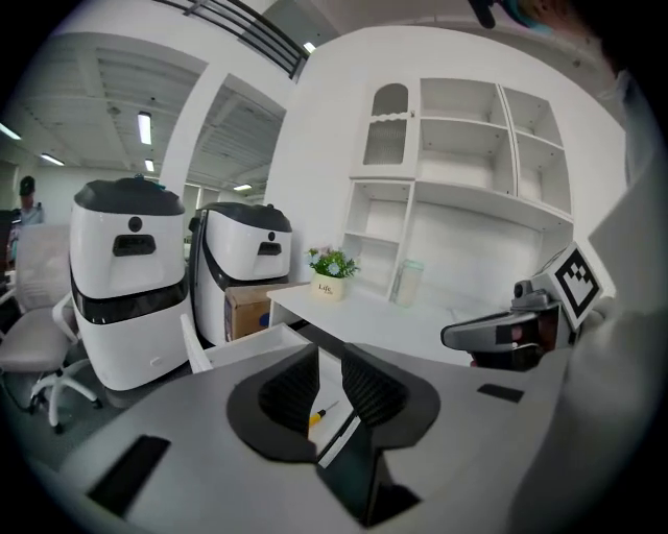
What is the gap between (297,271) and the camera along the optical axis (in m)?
1.214

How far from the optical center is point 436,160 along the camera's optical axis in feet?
2.134

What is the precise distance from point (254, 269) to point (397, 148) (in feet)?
2.924

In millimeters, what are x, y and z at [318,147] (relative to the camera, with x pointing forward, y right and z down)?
(1082, -105, -967)

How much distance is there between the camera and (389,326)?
1.335 feet

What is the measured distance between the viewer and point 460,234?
0.622 m

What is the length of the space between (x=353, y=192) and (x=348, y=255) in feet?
1.000

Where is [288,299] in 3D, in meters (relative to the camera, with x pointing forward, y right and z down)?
(0.459, -0.130, 0.096)

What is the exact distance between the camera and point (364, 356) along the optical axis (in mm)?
86

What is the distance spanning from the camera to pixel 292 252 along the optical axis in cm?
124.1

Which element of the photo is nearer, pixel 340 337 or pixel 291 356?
pixel 291 356

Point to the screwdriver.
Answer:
[315, 418]

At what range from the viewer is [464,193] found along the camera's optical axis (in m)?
0.470

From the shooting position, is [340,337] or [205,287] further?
[205,287]

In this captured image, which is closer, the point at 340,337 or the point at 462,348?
the point at 462,348

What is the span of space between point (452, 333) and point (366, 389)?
126 millimetres

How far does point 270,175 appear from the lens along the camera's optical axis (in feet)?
4.660

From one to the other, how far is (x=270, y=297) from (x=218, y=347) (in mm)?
204
